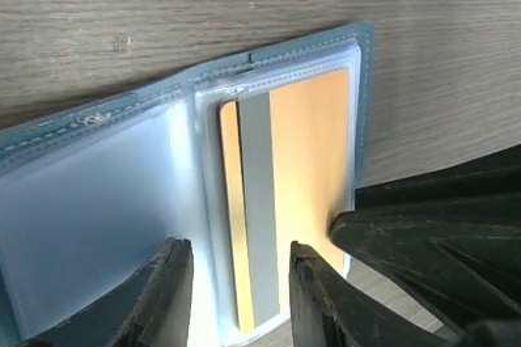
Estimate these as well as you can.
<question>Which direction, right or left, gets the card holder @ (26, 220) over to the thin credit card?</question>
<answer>right</answer>
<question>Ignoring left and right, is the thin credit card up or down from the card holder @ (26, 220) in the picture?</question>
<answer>up</answer>
